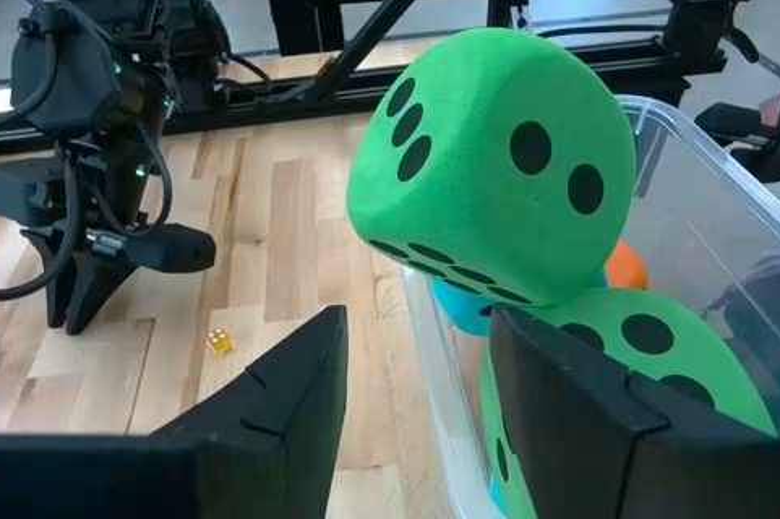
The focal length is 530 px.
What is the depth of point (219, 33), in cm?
58.3
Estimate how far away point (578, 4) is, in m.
2.983
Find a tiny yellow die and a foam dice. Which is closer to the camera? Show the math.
Tiny yellow die: at (219, 341), depth ≈ 39.4 cm
Foam dice: at (493, 169), depth ≈ 15.8 cm
Compare the depths: 15.8 < 39.4
Closer: foam dice
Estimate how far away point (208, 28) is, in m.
0.558
